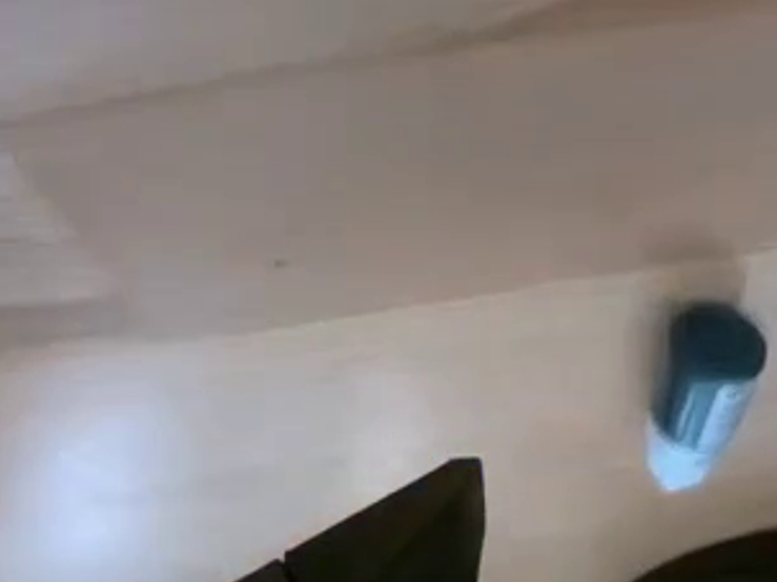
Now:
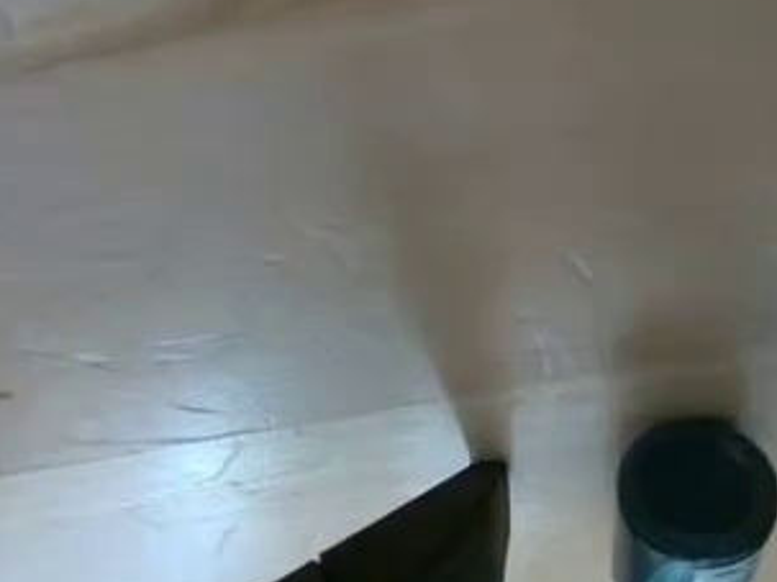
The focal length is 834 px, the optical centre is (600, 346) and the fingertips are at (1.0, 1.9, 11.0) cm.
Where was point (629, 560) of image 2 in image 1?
[666, 391]
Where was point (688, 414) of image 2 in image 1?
[700, 299]
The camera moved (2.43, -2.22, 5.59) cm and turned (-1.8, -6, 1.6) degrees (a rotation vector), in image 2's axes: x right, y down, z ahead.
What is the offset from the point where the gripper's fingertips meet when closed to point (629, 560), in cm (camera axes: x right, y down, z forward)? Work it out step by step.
Match in image 1: (666, 391)
Lens distortion: small
Without the rotation = (666, 391) rotated by (1.8, 6, -1.6) degrees = (756, 362)
Parallax in y = 362 - 560 = -198 px
Pixels from centre = 362 - 346 = 16 px
Depth = (focal length * move down - pixels from centre * move ahead) / parallax = (834 * (-2.22) - 16 * 5.59) / (-198) = (-1851.48 - 89.44) / (-198) = -1940.92 / (-198) = 9.8 cm
Right of the camera = (x - centre x) * depth / focal length = (629 - 600) * 9.8 / 834 = 0.3 cm
Down from the camera = (y - centre y) * depth / focal length = (560 - 346) * 9.8 / 834 = 2.5 cm
Offset = (right, down, depth) - fingertips = (0.3, 2.5, 9.8) - (1.0, 1.9, 11.0) = (-0.7, 0.6, -1.2) cm
Would closing now pinch that exact spot? yes
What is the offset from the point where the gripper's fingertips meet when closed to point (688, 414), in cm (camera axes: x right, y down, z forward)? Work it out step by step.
Match in image 1: (700, 299)
Lens distortion: small
Without the rotation = (700, 299) rotated by (1.8, 6, -1.6) degrees = (789, 267)
Parallax in y = 267 - 414 = -147 px
Pixels from centre = 267 - 346 = -79 px
Depth = (focal length * move down - pixels from centre * move ahead) / parallax = (834 * (-2.22) - (-79) * 5.59) / (-147) = (-1851.48 - (-441.61)) / (-147) = -1409.87 / (-147) = 9.6 cm
Right of the camera = (x - centre x) * depth / focal length = (688 - 600) * 9.6 / 834 = 1.0 cm
Down from the camera = (y - centre y) * depth / focal length = (414 - 346) * 9.6 / 834 = 0.8 cm
Offset = (right, down, depth) - fingertips = (1.0, 0.8, 9.6) - (1.0, 1.9, 11.0) = (0.0, -1.1, -1.4) cm
Would closing now pinch that exact spot? maybe
